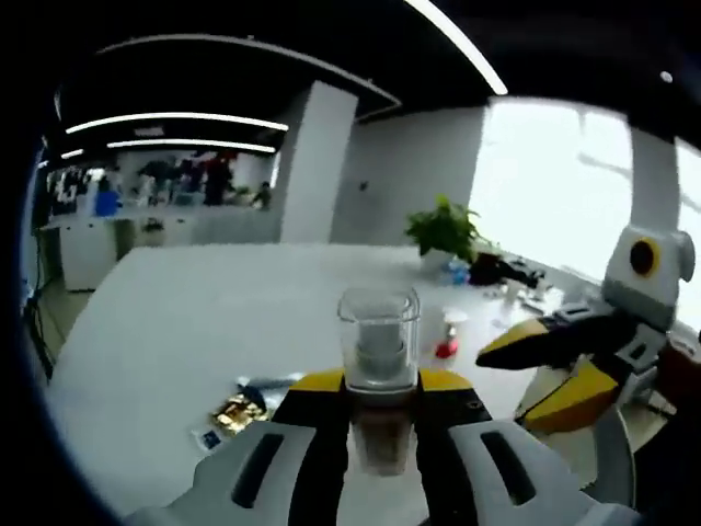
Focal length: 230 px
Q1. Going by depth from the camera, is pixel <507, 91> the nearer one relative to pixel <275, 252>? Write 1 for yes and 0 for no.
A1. 0

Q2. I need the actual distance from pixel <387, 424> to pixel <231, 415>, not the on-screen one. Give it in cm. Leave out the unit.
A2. 25.3

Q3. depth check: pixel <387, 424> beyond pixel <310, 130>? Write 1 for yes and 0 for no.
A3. 0

